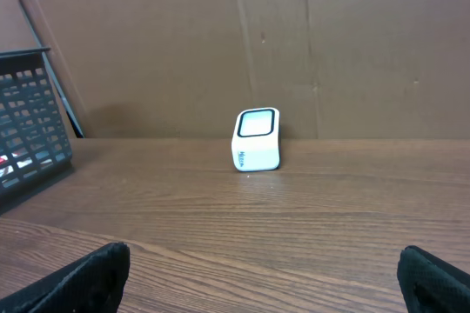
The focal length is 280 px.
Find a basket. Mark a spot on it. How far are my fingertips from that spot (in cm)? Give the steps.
Where the fingertips would meet: at (264, 258), depth ≈ 9.5 cm
Basket: at (30, 150), depth ≈ 57.6 cm
Forward = object depth - fingertip depth = 57.6 - 9.5 = 48.1 cm
Right of the fingertips ≈ -48.4 cm
Down from the fingertips ≈ -4.4 cm
Total distance = √(forward² + right² + down²) = √(48.1² + (-48.4)² + (-4.4)²) = 68.4 cm
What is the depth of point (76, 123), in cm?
96.6
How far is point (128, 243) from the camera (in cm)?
40.7
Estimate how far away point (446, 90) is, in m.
0.513
